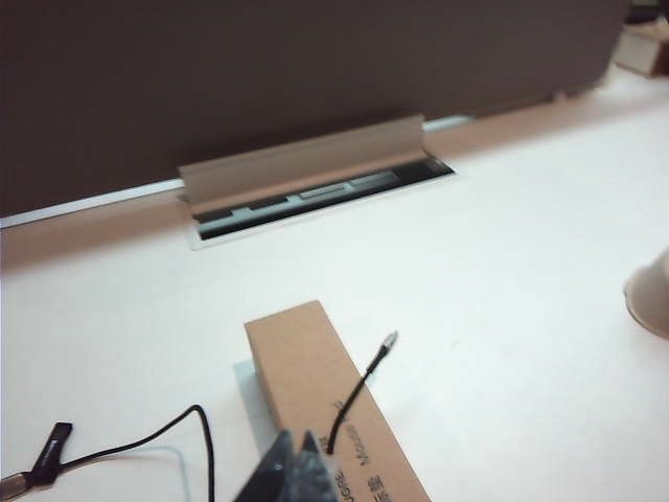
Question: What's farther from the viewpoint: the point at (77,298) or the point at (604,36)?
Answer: the point at (604,36)

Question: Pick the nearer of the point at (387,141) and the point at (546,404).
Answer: the point at (546,404)

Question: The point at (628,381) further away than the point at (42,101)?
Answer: no

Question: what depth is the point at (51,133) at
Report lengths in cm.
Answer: approx. 56.6 centimetres

